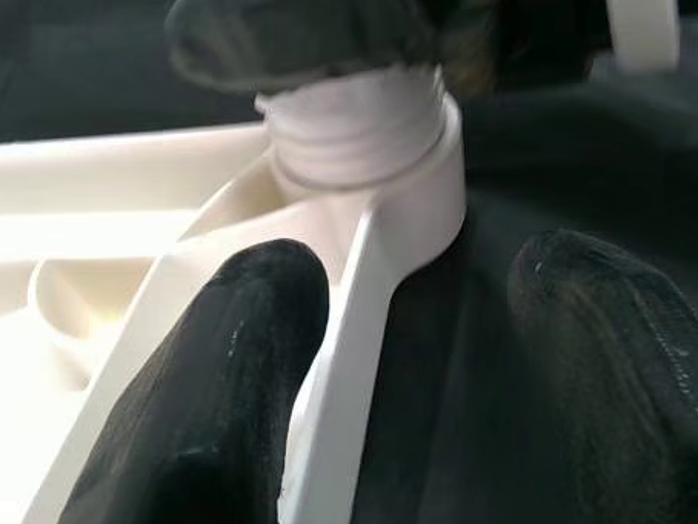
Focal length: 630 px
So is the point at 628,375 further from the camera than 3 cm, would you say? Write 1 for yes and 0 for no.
1
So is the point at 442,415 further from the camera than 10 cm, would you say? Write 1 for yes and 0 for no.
1
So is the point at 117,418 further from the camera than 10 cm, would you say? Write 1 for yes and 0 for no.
0
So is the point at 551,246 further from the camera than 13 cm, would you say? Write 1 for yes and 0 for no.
0
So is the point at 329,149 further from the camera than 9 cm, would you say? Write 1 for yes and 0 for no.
1
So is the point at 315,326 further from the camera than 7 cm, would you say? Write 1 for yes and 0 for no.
1
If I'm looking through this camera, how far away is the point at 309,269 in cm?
About 9.2 cm.
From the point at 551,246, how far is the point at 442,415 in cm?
About 10.0 cm.
